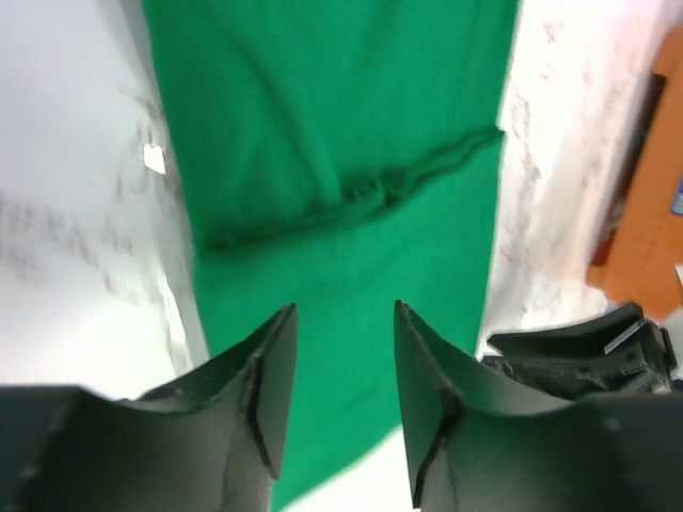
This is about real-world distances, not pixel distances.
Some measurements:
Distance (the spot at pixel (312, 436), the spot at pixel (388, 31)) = 22.1 centimeters
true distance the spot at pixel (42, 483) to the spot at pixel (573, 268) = 56.4 centimeters
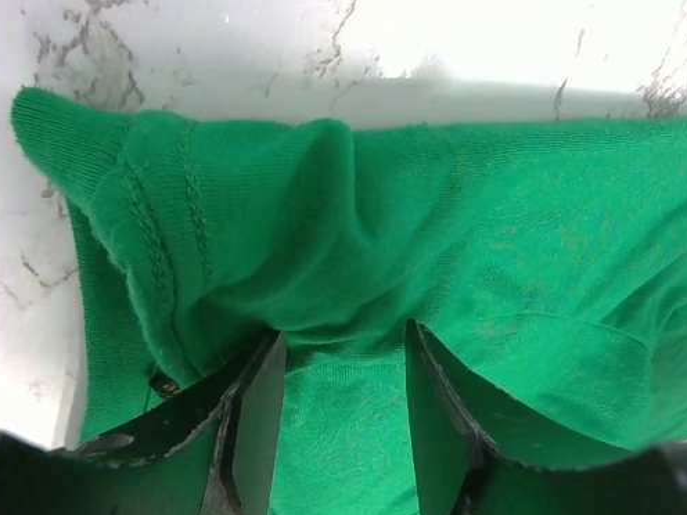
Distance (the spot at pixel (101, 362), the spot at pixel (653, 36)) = 16.5 centimeters
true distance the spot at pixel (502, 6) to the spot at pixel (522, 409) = 8.6 centimeters
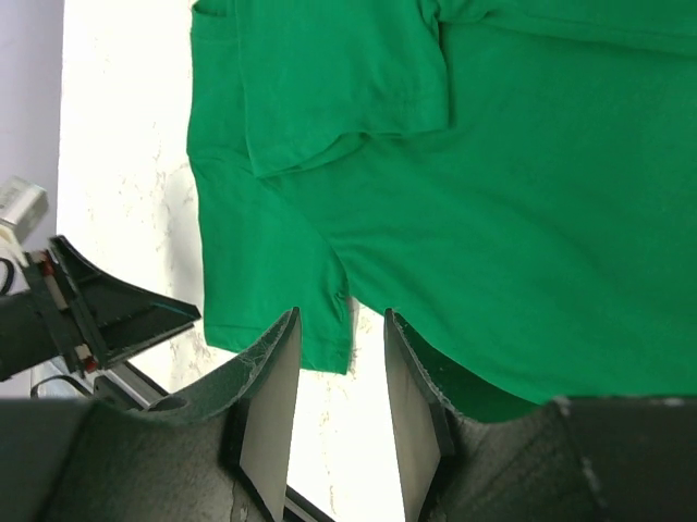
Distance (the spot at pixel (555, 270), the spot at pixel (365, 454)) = 19.2 centimeters
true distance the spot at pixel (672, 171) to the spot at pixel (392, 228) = 15.2 centimeters
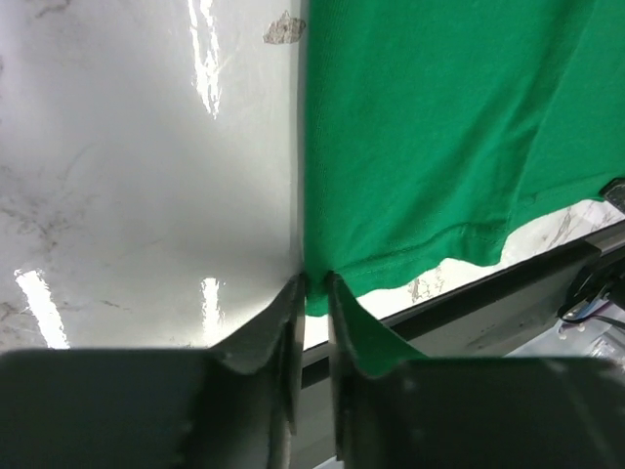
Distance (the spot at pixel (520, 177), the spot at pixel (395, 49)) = 11.1 centimeters
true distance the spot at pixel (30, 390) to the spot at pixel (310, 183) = 9.8 centimeters
